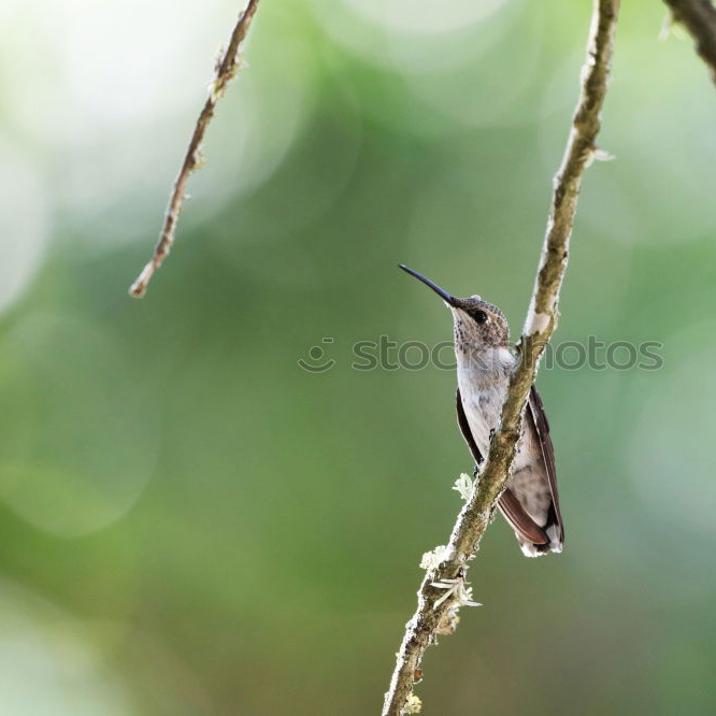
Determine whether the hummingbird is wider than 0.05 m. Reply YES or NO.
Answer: NO
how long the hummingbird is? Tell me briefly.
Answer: The longest measurement of the hummingbird is around 0.092 m.
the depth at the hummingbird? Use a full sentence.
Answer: The distance between the camera and the hummingbird comes out to 0.396 m.
